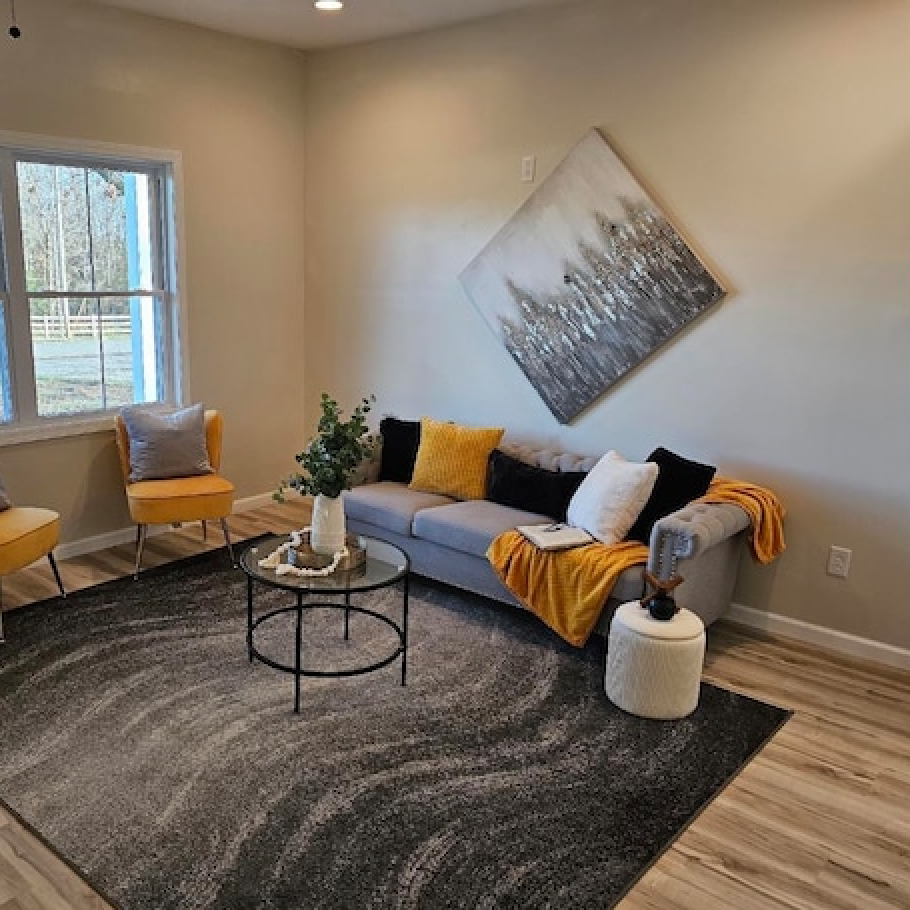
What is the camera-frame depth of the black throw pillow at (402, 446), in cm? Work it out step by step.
Edge pixels: (401, 418), (393, 482)
Actual span across the line of sight ≈ 35.1 cm
Span in the image = sqrt((401 - 393)^2 + (482 - 418)^2) = 64 px
Focal length ≈ 830 px
Depth = focal length * actual span / span in the image = 830 * 35.1 / 64 = 455.2 cm
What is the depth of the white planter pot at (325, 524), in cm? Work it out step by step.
Edge pixels: (328, 496), (328, 555)
Actual span across the line of sight ≈ 22.7 cm
Span in the image = 555 - 496 = 59 px
Depth = focal length * actual span / span in the image = 830 * 22.7 / 59 = 319.3 cm
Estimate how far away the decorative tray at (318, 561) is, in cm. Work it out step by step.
Edge pixels: (287, 554), (367, 556)
Actual span across the line of sight ≈ 30.6 cm
Span in the image = sqrt((367 - 287)^2 + (556 - 554)^2) = 80 px
Depth = focal length * actual span / span in the image = 830 * 30.6 / 80 = 317.5 cm
